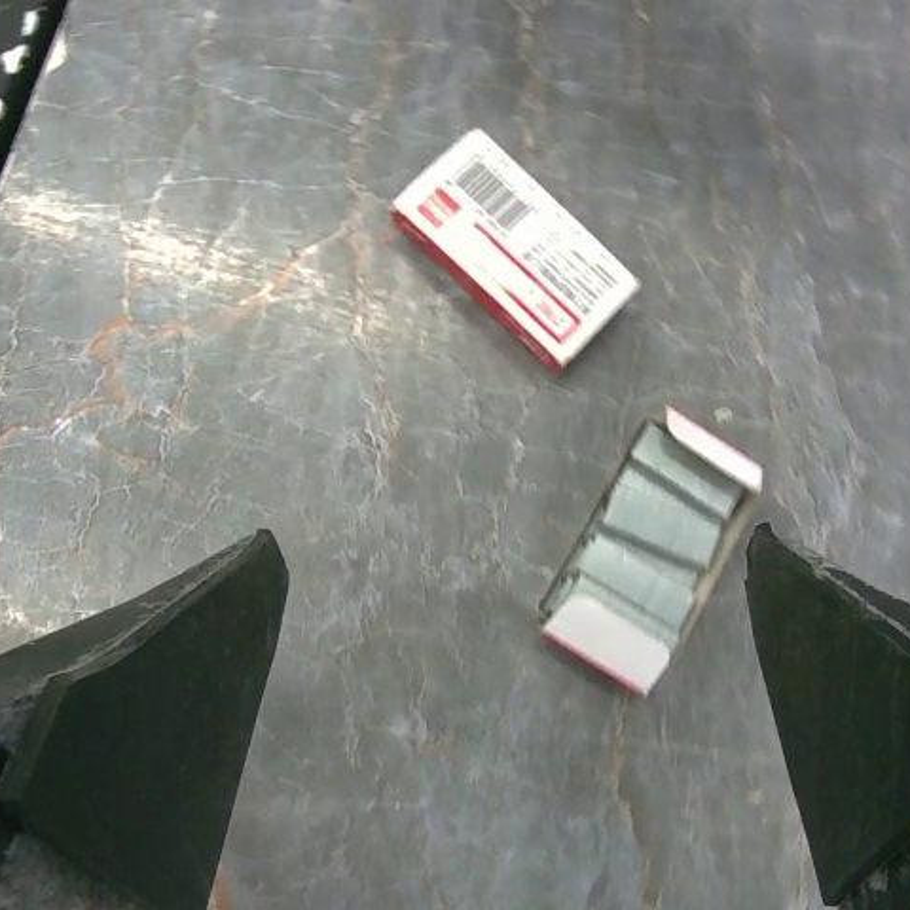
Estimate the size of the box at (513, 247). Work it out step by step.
Real span ≈ 6.8 cm
Edges: (428, 167), (599, 329)
Span in pixels = √((599 - 428)² + (329 - 167)²) = 236 px
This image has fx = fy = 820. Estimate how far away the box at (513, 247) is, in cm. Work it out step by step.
Depth = focal length · real span / span in pixels = 820 · 6.8 / 236 = 23.6 cm
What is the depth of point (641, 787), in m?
0.24
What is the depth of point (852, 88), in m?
0.30
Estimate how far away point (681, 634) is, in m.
0.24
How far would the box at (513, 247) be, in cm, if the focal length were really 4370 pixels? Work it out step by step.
Depth = focal length · real span / span in pixels = 4370 · 6.8 / 236 = 125.9 cm
